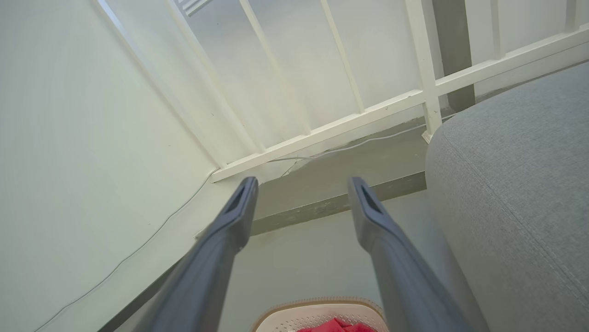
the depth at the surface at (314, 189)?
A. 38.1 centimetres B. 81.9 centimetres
B
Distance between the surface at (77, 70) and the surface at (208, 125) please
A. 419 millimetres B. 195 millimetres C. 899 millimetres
A
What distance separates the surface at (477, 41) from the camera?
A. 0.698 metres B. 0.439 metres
A
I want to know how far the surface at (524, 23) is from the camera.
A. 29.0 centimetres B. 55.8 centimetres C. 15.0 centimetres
B
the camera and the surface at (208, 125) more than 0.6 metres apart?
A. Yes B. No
A
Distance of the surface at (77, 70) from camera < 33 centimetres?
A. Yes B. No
B
